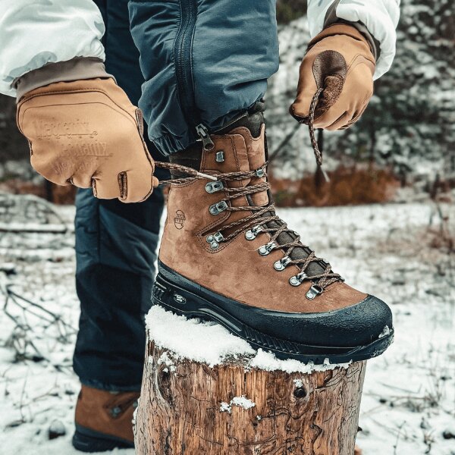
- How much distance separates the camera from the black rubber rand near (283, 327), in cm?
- Approximately 87.3 cm.
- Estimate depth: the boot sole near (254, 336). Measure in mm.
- The camera is 893 mm from the boot sole near (254, 336).
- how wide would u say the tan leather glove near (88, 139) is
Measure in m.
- I'd estimate 0.125 m.
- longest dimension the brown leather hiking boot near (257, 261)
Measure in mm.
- 335 mm.
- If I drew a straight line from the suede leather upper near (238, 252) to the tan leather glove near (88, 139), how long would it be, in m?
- Estimated: 0.237 m.
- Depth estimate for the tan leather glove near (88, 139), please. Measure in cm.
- 80.6 cm.
